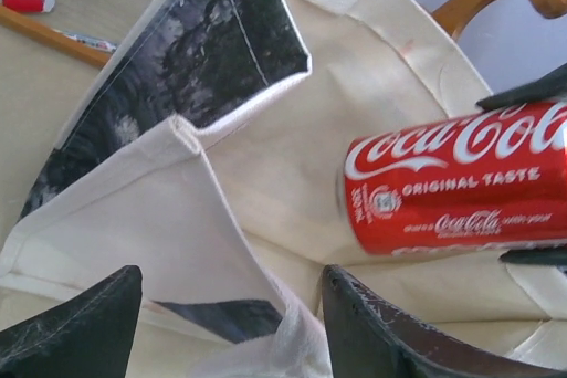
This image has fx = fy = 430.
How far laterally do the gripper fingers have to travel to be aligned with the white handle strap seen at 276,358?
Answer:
1.6 centimeters right
